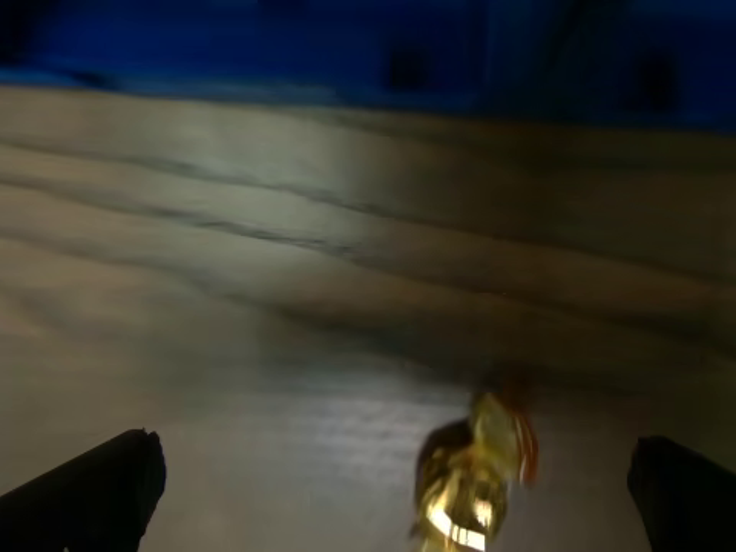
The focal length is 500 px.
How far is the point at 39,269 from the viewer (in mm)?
130

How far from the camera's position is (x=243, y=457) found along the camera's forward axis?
0.447 feet

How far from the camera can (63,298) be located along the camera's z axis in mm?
131

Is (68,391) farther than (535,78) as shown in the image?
Yes

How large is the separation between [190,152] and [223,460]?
0.080m

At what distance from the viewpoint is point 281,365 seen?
0.424ft

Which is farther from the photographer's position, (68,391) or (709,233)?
(68,391)

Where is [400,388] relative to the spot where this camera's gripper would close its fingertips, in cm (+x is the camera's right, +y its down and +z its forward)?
(0.1, -0.3, 2.8)

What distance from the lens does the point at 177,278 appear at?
127 millimetres

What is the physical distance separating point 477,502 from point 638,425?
0.151ft

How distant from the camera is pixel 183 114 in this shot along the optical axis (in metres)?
0.118

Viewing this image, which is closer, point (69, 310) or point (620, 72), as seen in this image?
point (620, 72)

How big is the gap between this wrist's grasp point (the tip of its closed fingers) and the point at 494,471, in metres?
0.034

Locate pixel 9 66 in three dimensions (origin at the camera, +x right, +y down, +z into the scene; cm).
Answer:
(-7.8, -4.6, 11.6)

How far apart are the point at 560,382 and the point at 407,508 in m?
0.054

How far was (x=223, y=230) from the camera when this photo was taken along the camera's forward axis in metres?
0.123

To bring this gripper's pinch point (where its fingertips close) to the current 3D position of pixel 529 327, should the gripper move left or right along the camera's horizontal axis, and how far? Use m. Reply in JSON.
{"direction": "right", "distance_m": 0.033}

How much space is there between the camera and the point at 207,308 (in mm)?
128

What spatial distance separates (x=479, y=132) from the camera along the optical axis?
112 millimetres

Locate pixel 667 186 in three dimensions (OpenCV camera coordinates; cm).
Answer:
(6.9, -2.1, 11.0)

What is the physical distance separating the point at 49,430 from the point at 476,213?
4.99 inches

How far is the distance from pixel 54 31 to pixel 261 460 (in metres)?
0.112

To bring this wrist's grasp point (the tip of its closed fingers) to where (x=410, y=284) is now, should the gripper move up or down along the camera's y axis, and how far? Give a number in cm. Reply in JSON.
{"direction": "up", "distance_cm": 2.9}

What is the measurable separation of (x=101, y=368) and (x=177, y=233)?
4.2cm

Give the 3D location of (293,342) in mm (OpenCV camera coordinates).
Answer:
(-18, 17, 127)
